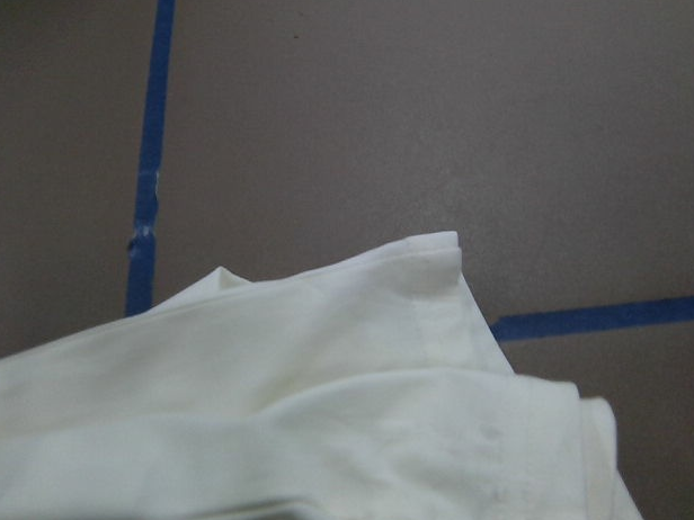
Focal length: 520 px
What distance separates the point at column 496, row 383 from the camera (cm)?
17.6 centimeters
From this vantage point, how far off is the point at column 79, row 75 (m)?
0.279 meters
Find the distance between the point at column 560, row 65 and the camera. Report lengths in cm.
28.6 centimeters
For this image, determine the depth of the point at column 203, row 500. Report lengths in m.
0.154 meters
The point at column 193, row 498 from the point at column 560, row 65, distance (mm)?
274 millimeters
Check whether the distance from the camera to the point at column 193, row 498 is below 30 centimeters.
yep
